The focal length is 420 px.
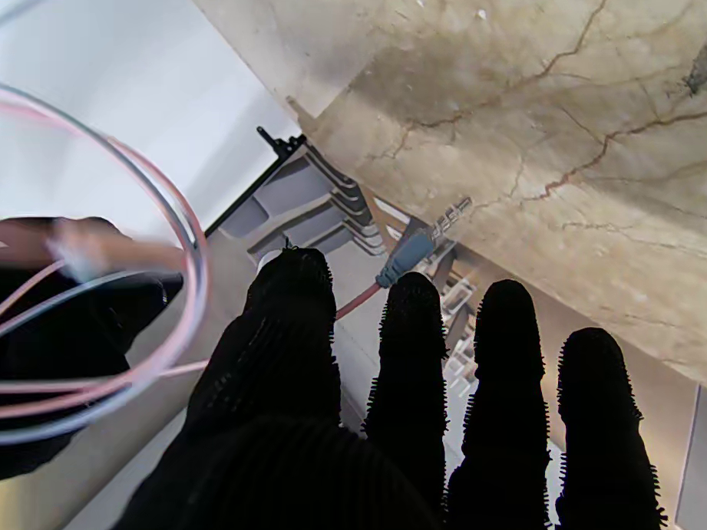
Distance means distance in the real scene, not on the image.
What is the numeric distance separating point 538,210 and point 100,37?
4.725 feet

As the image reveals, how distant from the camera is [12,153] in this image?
1.367 meters

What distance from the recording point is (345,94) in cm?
48.4

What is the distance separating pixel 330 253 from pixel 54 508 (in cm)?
69.7

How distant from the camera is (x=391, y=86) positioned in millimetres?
373

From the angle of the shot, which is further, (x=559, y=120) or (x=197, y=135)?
(x=197, y=135)

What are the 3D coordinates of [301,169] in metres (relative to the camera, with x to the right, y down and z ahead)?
(-0.112, -0.211, 0.961)

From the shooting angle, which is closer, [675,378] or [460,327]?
[675,378]

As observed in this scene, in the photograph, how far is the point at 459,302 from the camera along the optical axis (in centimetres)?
59.1

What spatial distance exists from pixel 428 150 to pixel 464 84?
148 millimetres

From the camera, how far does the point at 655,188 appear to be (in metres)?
0.211

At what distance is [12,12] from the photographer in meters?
1.207

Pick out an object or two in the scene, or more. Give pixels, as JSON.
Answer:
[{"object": "cable", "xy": [186, 241]}]

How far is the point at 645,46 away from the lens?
0.157m

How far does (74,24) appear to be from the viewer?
1.267 m

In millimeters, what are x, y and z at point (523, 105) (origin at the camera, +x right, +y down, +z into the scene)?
(103, -96, 247)

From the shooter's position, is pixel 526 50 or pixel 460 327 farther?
pixel 460 327

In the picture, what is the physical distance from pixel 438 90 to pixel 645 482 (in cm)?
28.9
